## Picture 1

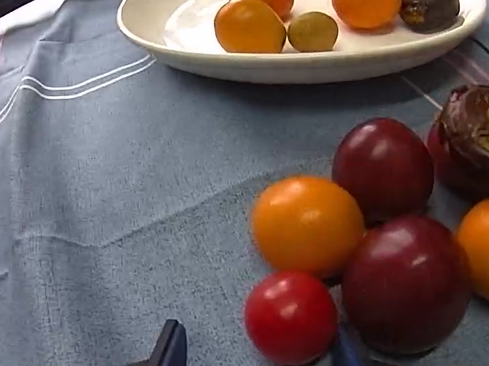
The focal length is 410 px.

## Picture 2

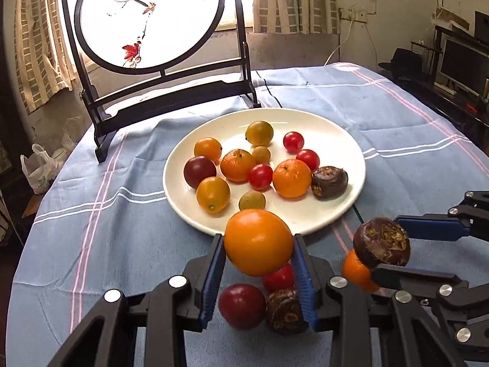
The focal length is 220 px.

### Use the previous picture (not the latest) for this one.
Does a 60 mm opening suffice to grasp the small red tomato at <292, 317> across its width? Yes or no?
yes

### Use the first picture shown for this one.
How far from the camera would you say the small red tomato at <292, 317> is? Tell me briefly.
Depth: 107 mm.

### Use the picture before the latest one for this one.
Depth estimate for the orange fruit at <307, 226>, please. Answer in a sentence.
The depth is 122 mm.

